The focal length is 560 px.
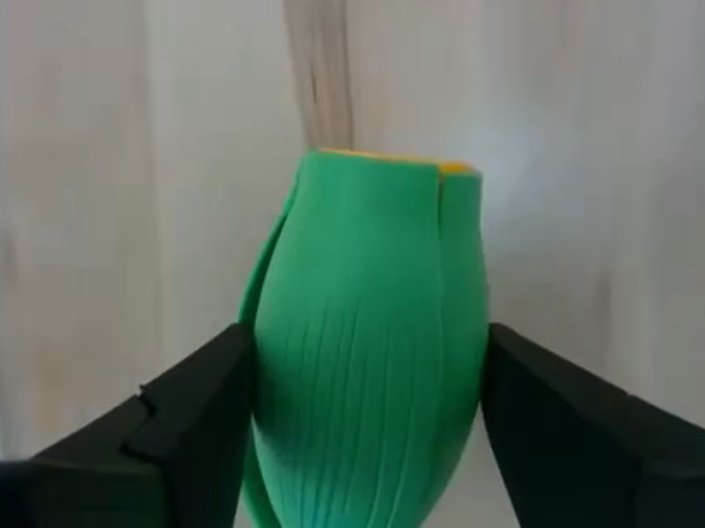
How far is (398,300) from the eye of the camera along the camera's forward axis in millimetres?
95

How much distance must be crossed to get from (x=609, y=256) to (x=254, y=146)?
0.12 meters

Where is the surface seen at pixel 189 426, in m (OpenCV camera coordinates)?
(-0.020, 0.020, 0.066)

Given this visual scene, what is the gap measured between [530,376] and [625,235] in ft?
0.36

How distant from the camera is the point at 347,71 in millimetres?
171

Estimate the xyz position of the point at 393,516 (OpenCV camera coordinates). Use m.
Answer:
(0.007, 0.045, 0.101)

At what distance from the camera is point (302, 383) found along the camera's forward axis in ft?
0.32

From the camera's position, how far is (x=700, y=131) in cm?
17.0

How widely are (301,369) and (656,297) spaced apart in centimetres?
12.9

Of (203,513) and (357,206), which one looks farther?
(357,206)

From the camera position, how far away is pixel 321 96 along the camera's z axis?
0.564 ft

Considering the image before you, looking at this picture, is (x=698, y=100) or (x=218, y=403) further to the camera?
(x=698, y=100)

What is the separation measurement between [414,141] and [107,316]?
0.12 metres

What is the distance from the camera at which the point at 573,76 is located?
0.17 metres

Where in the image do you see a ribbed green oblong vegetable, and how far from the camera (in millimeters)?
[364,350], 95 millimeters

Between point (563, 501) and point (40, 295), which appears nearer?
point (563, 501)

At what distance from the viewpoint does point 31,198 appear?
177mm

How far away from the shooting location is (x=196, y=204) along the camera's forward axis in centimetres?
17.7
